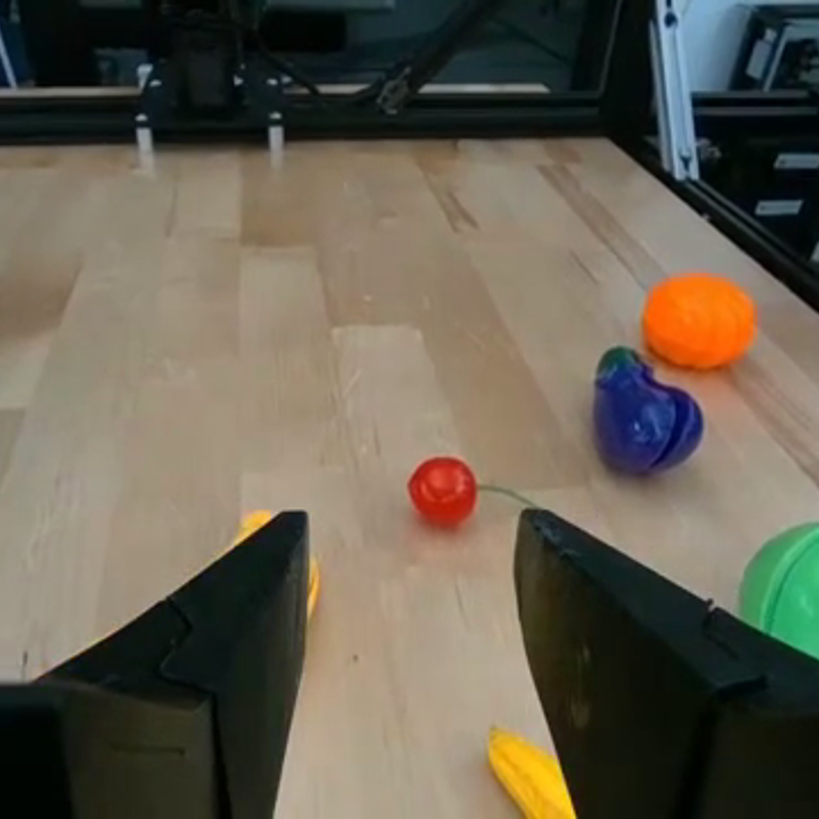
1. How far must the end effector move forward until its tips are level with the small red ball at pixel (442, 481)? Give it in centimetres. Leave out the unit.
14.5
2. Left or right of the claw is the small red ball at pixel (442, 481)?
right
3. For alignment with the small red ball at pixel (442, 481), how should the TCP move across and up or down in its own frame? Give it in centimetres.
2.2 to the right; 5.7 down
